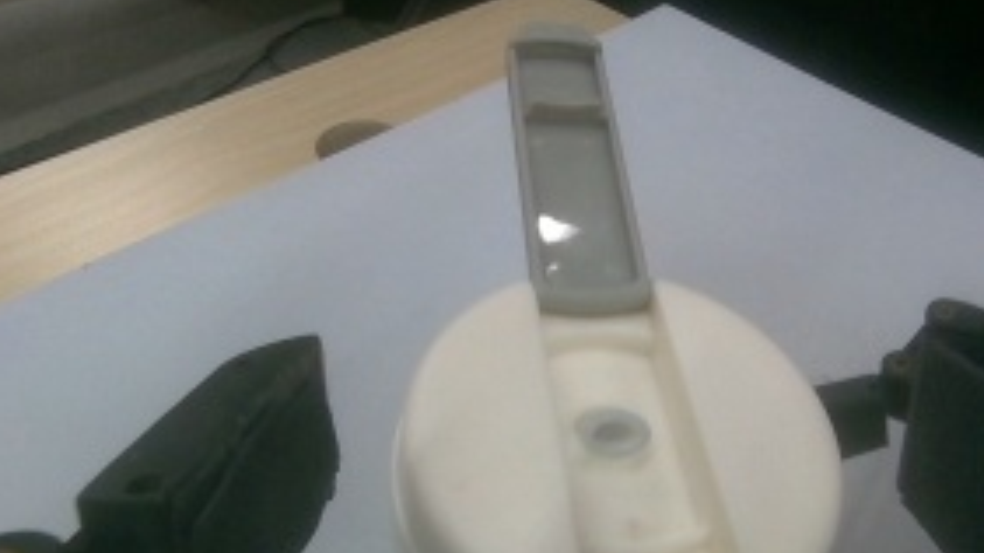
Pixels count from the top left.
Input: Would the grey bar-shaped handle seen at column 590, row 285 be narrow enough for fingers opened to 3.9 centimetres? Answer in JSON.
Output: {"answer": true}
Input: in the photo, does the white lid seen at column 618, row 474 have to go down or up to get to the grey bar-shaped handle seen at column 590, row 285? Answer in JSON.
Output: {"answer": "up"}
